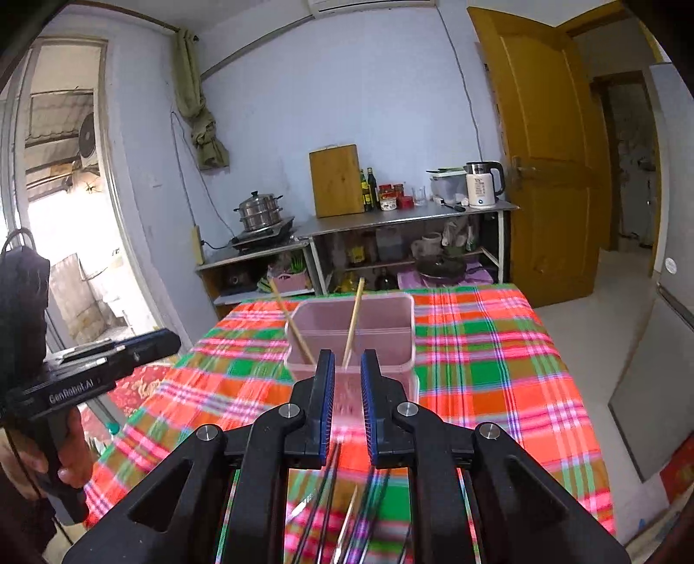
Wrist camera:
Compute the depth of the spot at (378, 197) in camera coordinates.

1.56 m

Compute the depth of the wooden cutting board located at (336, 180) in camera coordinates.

1.56 m

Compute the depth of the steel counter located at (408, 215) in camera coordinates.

1.29 m

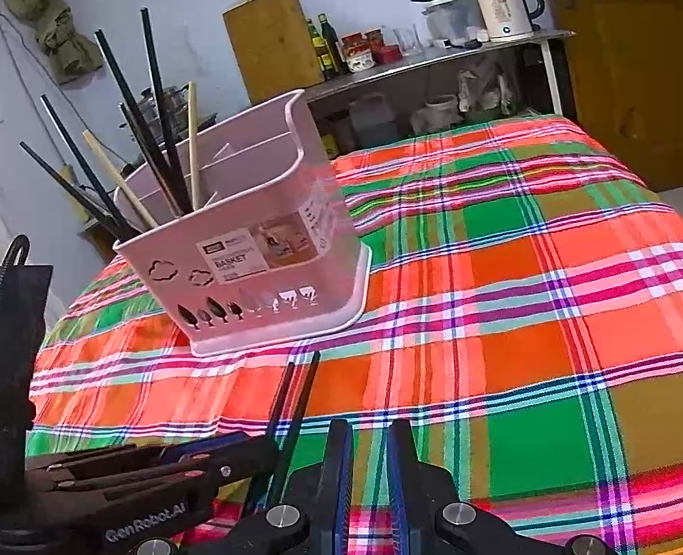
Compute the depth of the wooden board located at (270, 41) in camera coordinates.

1.43 m

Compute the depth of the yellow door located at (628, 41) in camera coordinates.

1.05 m

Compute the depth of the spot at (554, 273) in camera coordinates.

0.23 m

